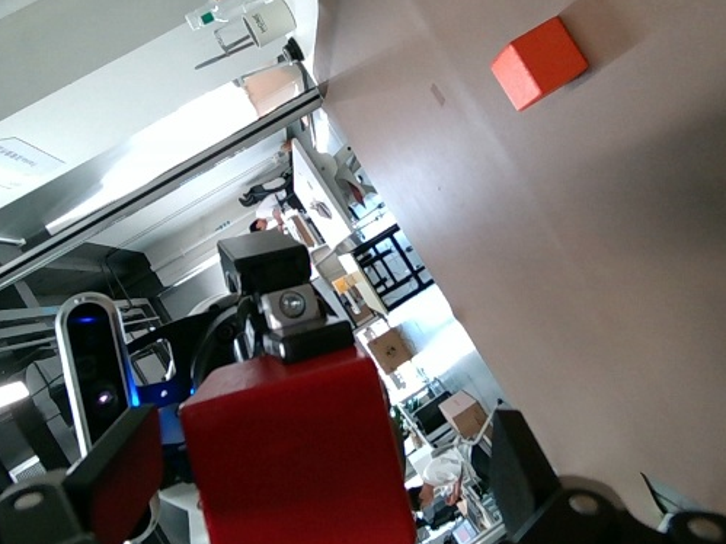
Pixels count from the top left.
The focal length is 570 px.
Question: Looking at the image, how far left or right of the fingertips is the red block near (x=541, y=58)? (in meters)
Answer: Right: 0.150 metres

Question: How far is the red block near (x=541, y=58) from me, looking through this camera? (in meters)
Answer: ~0.444 metres

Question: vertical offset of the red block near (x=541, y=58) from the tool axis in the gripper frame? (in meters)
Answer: Up: 0.152 metres

